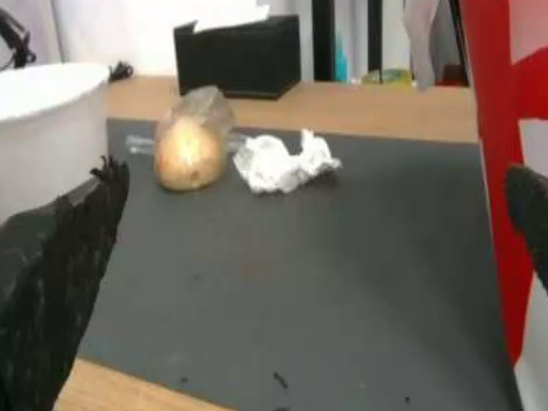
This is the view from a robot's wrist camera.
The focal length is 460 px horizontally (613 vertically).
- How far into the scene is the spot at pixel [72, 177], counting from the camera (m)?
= 0.501
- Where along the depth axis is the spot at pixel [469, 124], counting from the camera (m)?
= 0.592
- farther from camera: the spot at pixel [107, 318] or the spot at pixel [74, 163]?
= spot at pixel [74, 163]
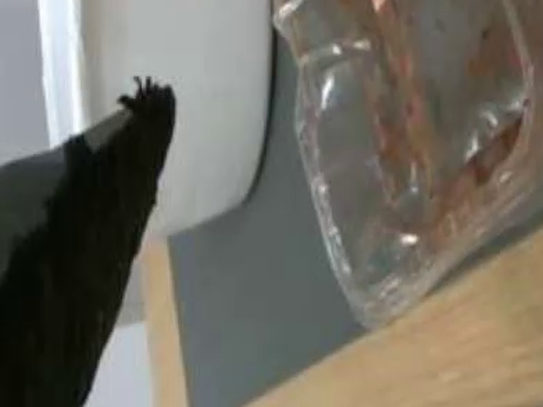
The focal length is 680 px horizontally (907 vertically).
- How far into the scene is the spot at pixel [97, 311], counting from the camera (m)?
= 0.105
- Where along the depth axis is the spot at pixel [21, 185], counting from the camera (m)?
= 0.099
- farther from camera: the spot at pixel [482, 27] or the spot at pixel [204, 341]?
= spot at pixel [204, 341]
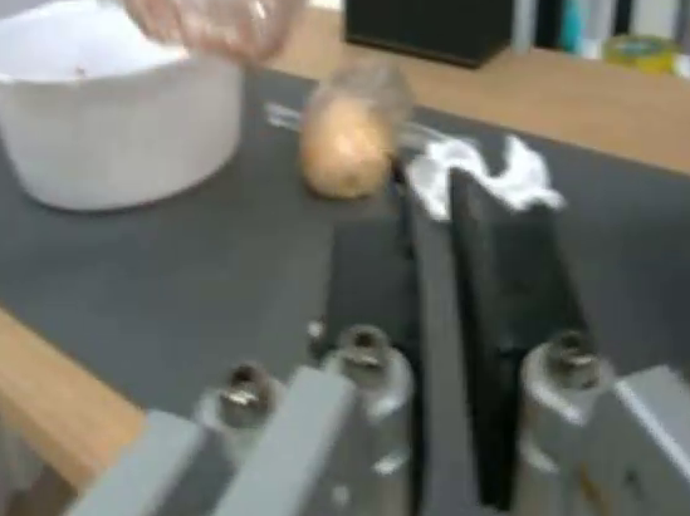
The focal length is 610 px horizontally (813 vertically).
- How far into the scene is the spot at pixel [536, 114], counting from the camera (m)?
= 0.611
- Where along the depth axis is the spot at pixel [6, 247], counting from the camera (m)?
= 0.458
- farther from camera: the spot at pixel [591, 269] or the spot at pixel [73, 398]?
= spot at pixel [591, 269]
